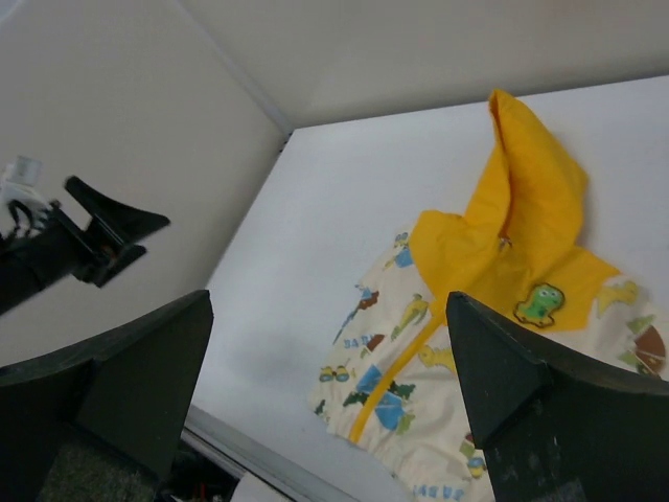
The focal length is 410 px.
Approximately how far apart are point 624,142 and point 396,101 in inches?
18.03

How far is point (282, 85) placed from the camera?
0.994m

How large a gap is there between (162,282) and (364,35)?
662 millimetres

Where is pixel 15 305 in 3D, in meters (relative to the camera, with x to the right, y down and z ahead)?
(-0.334, 0.059, 0.411)

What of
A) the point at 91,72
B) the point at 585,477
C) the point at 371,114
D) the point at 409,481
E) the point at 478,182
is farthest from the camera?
the point at 371,114

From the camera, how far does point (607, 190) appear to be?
54.8 centimetres

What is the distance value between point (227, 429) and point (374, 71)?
729 millimetres

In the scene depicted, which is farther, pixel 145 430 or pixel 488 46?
pixel 488 46

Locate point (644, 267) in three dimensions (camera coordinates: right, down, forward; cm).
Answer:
(34.8, 2.2, 47.0)

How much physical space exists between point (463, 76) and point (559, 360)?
2.560ft

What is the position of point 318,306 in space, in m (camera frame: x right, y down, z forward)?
(-0.044, 0.102, 0.711)

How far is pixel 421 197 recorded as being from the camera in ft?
2.351

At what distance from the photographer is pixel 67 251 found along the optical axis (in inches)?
17.52

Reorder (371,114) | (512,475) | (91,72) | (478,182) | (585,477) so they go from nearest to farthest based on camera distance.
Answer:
(585,477) < (512,475) < (478,182) < (91,72) < (371,114)

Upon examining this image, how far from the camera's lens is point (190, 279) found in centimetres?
95.3

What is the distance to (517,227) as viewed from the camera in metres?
0.546

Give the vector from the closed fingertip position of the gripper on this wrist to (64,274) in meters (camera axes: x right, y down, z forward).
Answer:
(-0.303, 0.010, 0.299)

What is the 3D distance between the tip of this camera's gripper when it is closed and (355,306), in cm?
52.5

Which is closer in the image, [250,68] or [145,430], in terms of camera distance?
[145,430]

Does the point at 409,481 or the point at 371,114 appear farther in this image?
the point at 371,114

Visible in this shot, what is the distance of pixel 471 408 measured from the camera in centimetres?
12.1

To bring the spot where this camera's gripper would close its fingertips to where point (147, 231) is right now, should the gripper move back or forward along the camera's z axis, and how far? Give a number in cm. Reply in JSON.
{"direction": "forward", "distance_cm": 35.2}

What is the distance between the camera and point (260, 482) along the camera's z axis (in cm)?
58.9

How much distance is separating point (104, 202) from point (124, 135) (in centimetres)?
42.3

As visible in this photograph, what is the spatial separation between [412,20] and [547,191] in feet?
1.260

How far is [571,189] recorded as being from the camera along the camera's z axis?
1.747 feet

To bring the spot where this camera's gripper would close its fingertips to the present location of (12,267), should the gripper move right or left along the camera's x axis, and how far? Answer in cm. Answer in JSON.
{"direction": "left", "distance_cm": 32.5}
